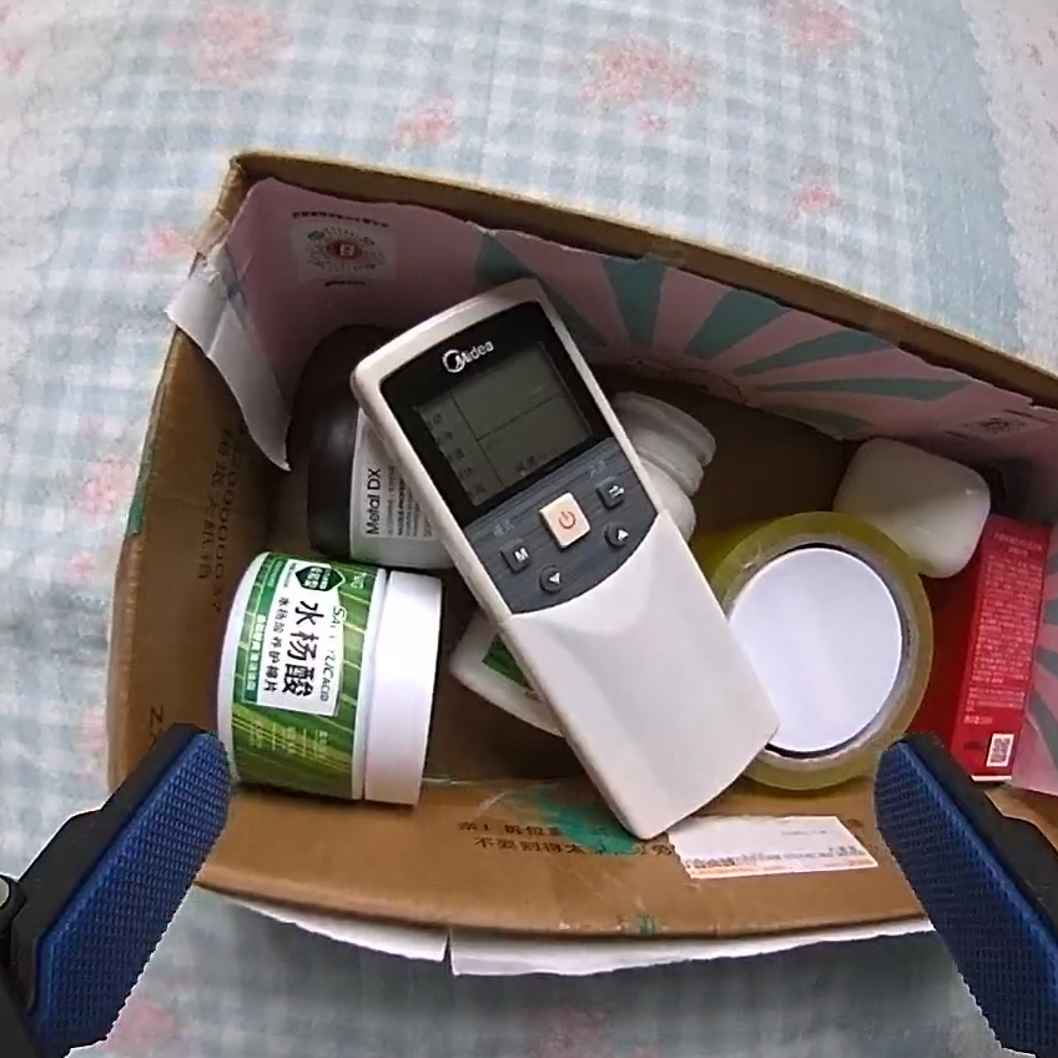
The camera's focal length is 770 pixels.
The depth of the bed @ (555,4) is 28.0 cm.
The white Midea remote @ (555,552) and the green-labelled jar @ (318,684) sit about 7.1 cm from each other.
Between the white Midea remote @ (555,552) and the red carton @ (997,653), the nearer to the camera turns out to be the white Midea remote.
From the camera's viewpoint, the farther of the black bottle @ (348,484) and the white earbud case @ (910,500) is the white earbud case.
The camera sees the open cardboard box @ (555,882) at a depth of 18.9 cm.
